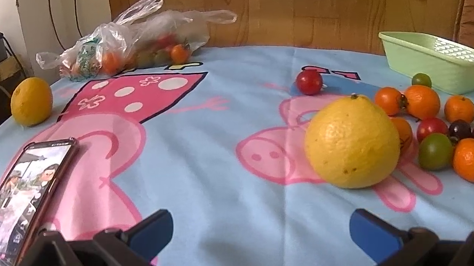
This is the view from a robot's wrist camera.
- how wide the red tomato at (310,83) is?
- about 30 mm
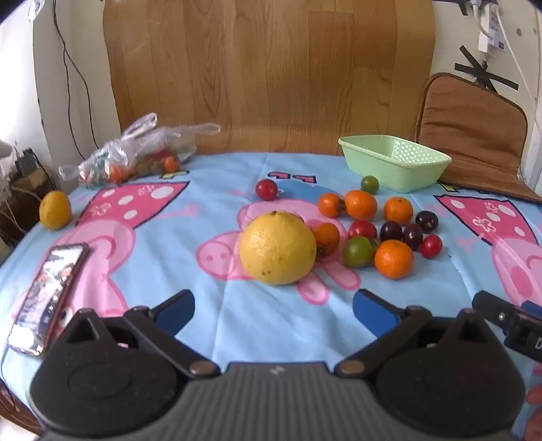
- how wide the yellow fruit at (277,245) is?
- about 63 mm
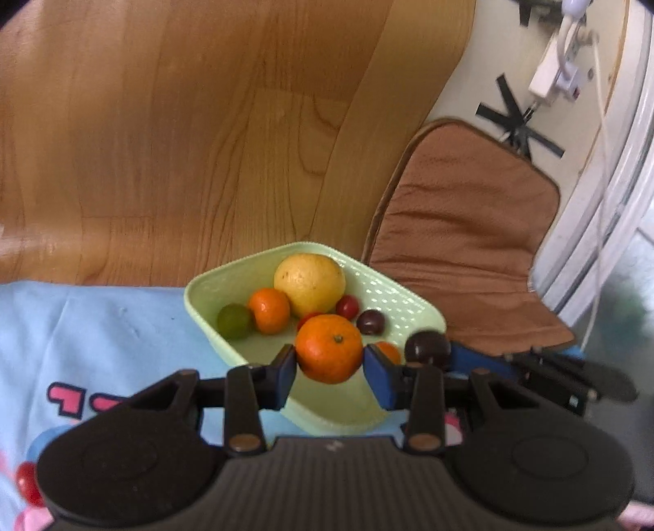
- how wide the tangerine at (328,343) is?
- about 32 mm
